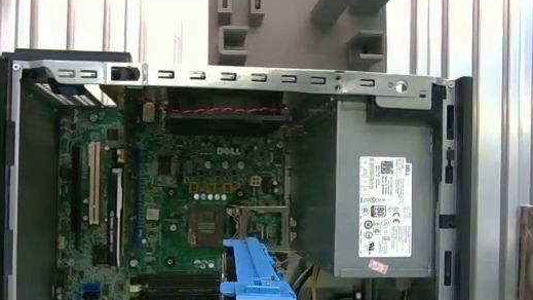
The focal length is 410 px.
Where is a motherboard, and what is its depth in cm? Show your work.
Location: (152, 198)
Opposite edges: (58, 219), (289, 221)
Size in pixels = sqrt((289 - 58)^2 + (221 - 219)^2) = 231 px
Actual size ≈ 24.5 cm
Distance from the camera = focal length * actual size / size in pixels = 410 * 24.5 / 231 = 43.5 cm
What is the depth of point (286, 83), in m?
0.295
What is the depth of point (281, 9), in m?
0.463
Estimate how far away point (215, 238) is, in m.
0.444
